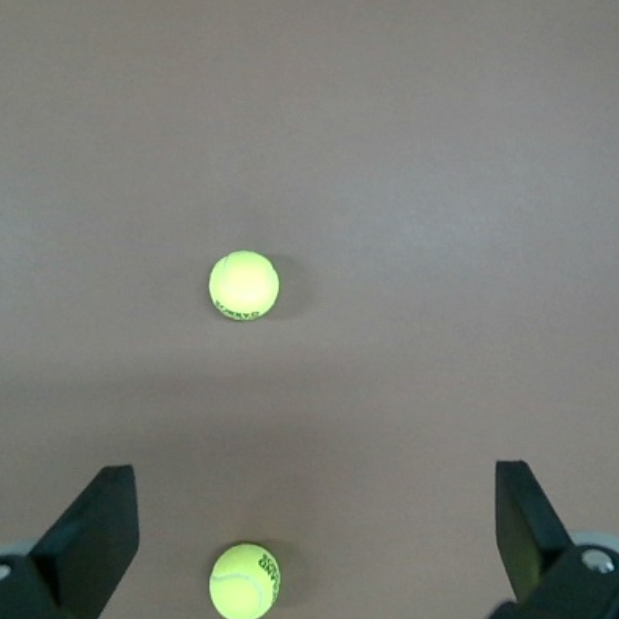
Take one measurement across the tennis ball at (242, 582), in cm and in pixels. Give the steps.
True size ≈ 6.5 cm
Edges: (210, 582), (279, 582)
Size in the image = 279 − 210 = 69 px
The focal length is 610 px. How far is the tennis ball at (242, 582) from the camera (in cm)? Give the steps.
Distance = focal length × true size ÷ size in the image = 610 × 6.5 ÷ 69 = 57.5 cm
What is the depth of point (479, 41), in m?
0.649
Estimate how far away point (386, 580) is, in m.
0.622
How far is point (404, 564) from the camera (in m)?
0.623
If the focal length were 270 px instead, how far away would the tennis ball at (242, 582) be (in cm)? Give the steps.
Distance = focal length × true size ÷ size in the image = 270 × 6.5 ÷ 69 = 25.4 cm
